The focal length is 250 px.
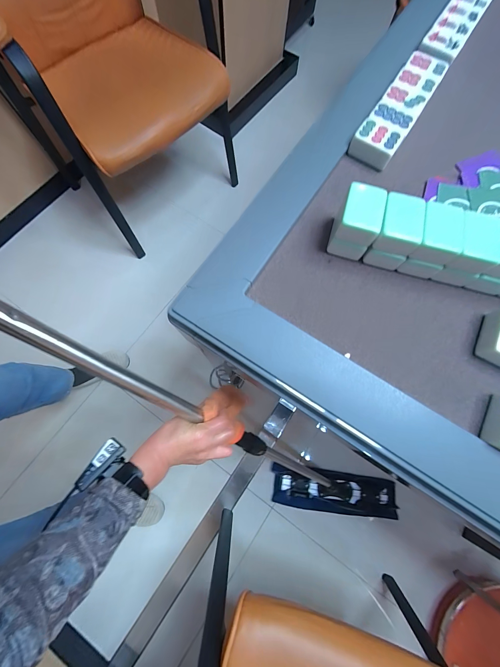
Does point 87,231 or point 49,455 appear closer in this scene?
point 49,455

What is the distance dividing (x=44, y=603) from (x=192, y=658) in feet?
3.504

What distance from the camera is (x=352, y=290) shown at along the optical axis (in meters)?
0.287

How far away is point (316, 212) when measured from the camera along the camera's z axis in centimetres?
31.1

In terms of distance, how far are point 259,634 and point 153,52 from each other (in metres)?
1.597

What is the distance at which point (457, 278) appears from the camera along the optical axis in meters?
0.276

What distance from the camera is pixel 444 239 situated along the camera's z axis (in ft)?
0.798

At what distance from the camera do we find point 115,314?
4.184ft

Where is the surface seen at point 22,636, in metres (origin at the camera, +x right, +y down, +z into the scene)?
(-0.199, 0.265, 0.220)

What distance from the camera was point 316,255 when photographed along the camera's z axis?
0.298 m

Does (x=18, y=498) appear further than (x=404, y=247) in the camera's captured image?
Yes

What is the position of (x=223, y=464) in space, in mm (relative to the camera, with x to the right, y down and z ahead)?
(-99, 497, 956)

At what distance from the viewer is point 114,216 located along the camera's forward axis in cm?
100.5

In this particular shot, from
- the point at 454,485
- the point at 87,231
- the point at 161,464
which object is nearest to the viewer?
the point at 454,485

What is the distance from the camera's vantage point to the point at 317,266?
295mm

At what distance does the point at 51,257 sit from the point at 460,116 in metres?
1.480

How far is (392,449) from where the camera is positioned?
0.776 ft

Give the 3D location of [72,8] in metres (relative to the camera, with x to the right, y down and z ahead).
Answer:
(-0.548, -1.005, 0.778)

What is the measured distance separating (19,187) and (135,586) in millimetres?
1632

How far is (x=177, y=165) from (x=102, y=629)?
1.929 meters

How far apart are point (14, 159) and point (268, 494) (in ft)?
5.475

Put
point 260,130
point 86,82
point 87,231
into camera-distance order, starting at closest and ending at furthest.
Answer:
point 86,82 → point 87,231 → point 260,130
